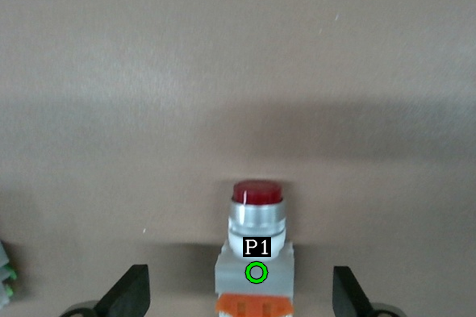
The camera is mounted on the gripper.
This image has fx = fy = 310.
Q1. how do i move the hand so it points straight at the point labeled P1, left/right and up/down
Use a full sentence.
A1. The end effector points straight at the point labeled P1 after shifting 0.8 centimeters right and 1.4 centimeters up.

